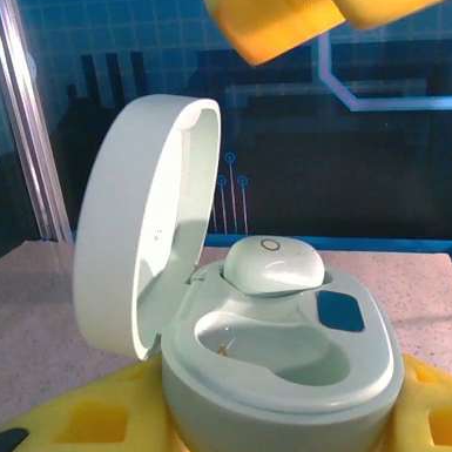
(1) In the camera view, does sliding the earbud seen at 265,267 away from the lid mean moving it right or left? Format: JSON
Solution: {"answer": "right"}
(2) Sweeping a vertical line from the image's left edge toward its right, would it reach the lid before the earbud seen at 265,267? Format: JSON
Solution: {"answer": "yes"}
